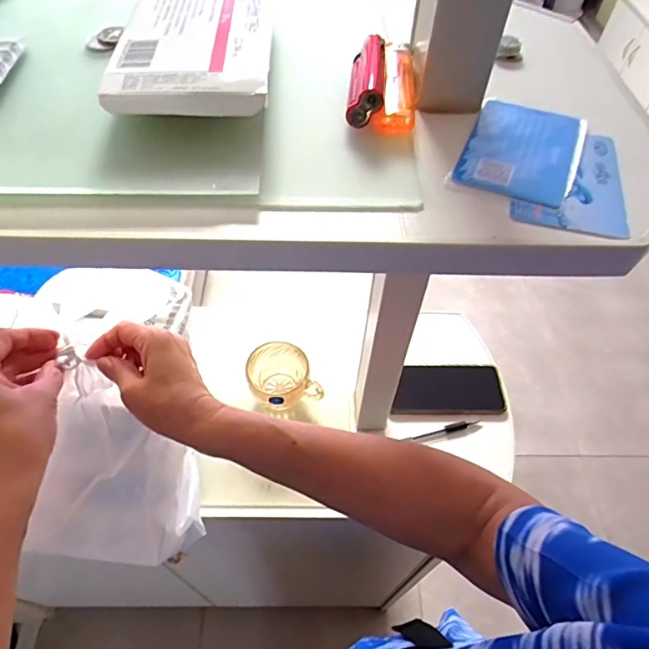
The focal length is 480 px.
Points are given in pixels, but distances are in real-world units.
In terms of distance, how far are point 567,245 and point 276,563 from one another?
1229 mm

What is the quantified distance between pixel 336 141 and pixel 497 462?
49.8cm

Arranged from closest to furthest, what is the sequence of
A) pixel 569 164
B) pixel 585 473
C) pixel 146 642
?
1. pixel 569 164
2. pixel 146 642
3. pixel 585 473

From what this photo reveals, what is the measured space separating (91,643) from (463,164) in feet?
4.75

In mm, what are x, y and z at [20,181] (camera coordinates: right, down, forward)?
(-140, -66, 224)

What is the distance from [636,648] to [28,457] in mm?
354

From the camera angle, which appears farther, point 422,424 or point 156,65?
point 422,424

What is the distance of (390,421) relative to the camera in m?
0.64

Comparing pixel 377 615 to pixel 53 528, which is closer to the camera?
pixel 53 528

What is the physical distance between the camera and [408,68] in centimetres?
29.1

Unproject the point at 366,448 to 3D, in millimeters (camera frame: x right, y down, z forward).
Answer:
(32, 96, 367)

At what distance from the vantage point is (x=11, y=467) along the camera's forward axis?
0.30 metres

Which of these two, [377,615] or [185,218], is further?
[377,615]

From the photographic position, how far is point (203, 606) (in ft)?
4.10

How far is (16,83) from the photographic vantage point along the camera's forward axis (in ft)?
0.86

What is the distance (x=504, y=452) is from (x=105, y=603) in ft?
3.74

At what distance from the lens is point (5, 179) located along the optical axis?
0.22 meters

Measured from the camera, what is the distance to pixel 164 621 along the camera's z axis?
1.23 metres

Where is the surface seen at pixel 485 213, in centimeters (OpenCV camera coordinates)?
(7.7, -5.3, 23.0)

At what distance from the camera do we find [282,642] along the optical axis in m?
1.25

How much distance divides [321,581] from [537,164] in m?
1.25

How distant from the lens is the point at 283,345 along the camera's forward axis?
0.63 m

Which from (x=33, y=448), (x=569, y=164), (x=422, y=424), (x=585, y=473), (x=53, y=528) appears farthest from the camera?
(x=585, y=473)
